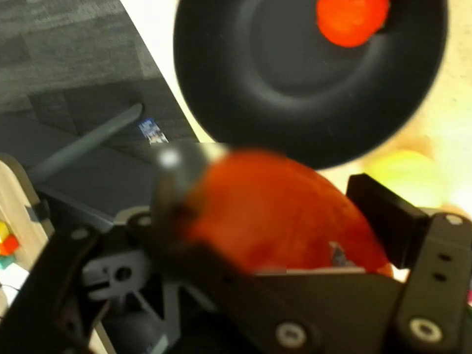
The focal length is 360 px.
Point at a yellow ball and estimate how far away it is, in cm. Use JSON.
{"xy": [402, 170], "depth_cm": 26.4}
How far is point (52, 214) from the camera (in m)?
1.239
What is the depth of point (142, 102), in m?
1.401
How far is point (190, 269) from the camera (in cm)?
8.6
